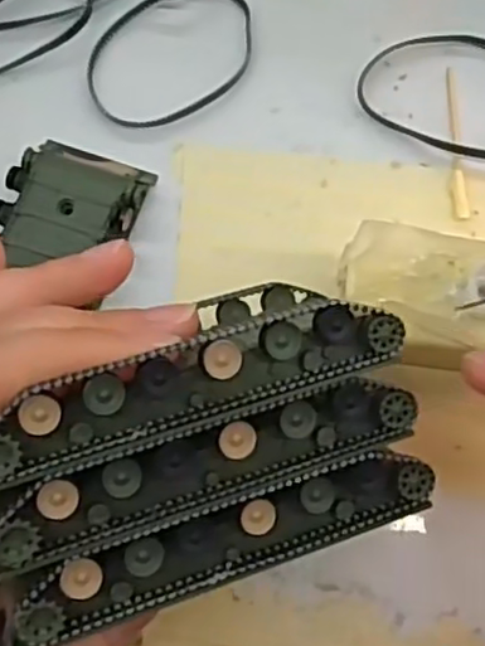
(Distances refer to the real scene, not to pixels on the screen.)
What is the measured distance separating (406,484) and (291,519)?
2.7cm

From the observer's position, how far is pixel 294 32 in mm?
295

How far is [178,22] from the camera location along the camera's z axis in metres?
0.30

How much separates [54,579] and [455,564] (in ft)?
0.45

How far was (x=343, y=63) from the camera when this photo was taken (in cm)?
29.2

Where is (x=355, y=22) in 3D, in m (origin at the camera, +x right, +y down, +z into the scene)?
(0.043, -0.114, 0.296)

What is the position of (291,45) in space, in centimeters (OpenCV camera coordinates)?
(1.8, -10.4, 29.4)

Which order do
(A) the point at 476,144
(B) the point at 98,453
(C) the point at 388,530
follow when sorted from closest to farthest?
(B) the point at 98,453
(C) the point at 388,530
(A) the point at 476,144

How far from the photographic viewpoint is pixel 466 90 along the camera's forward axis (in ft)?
0.94

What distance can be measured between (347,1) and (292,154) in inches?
2.62

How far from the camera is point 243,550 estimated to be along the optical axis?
0.18m

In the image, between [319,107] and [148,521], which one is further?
[319,107]

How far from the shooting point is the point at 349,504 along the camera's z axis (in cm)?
18.2

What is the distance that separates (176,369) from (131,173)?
13.3cm

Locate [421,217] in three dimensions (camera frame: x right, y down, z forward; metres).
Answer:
(0.062, -0.037, 0.277)

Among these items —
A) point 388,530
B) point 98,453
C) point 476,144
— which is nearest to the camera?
point 98,453

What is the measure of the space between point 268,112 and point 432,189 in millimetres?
65

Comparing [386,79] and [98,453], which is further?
[386,79]

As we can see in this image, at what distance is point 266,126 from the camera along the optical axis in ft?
0.94

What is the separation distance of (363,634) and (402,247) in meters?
0.12

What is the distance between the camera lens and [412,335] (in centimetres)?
23.8

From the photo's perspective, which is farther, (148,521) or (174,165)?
(174,165)

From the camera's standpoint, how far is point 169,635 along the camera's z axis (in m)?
0.25
